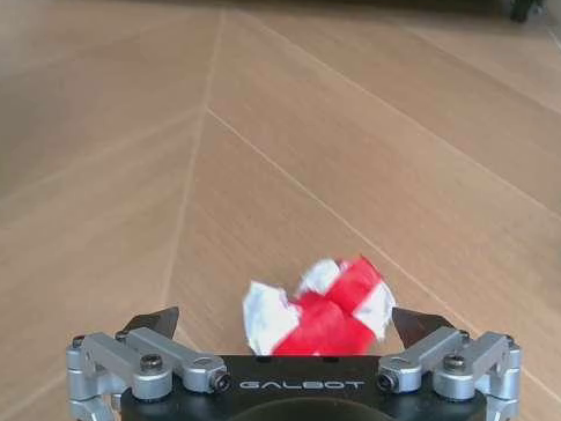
Q1. From the camera, how far is the crumpled red-and-white wrapper at 318,309? Tell me briefly.
A1. Looks like 23.9 cm.

Q2. The wood floor at 74,163 closer than 60 cm to the lens?
A2. yes

Q3. Please tell me the depth of the spot at pixel 441,81 as seen from the camera. Tell me briefly.
A3. 47.3 cm.

Q4. If I'm looking through this camera, how far away is the spot at pixel 492,156? Tell me briefly.
A4. Somewhere near 40.7 cm.

Q5. Report the depth value at the spot at pixel 404,71. Tell me briefly.
A5. It's 47.9 cm away.

